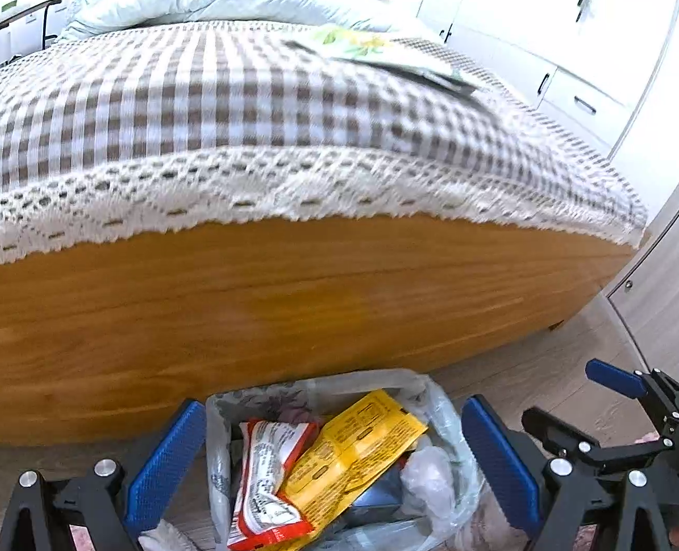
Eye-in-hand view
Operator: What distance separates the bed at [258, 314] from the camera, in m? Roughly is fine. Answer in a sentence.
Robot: The camera sees the bed at [258, 314] at a depth of 0.21 m.
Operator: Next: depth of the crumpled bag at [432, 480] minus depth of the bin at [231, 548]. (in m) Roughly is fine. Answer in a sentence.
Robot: Depth-wise, the crumpled bag at [432, 480] exceeds the bin at [231, 548] by 0.06 m.
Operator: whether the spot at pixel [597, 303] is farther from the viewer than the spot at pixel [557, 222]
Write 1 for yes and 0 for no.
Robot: 1
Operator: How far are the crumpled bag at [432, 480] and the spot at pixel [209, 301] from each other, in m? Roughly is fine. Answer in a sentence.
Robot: Taking depth into account, the crumpled bag at [432, 480] and the spot at pixel [209, 301] are 0.26 m apart.
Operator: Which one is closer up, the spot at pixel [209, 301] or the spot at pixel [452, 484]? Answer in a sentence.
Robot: The nearer to the camera, of the spot at pixel [209, 301] and the spot at pixel [452, 484], is the spot at pixel [209, 301].
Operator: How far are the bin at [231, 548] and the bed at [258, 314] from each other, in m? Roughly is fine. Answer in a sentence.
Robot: The actual distance between the bin at [231, 548] and the bed at [258, 314] is close to 0.21 m.
